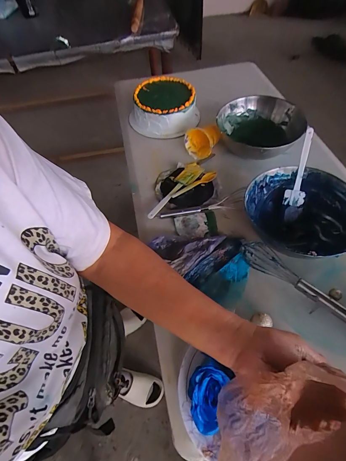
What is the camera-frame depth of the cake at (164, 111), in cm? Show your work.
Edge pixels: (129, 116), (200, 116)
True size across the view ≈ 24.0 cm
Size in the image = 200 - 129 = 71 px
Focal length ≈ 260 px
Distance from the camera = focal length * true size / size in the image = 260 * 24.0 / 71 = 87.9 cm
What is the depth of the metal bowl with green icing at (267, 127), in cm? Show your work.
Edge pixels: (216, 125), (307, 125)
True size across the view ≈ 27.5 cm
Size in the image = 307 - 216 = 91 px
Distance from the camera = focal length * true size / size in the image = 260 * 27.5 / 91 = 78.6 cm
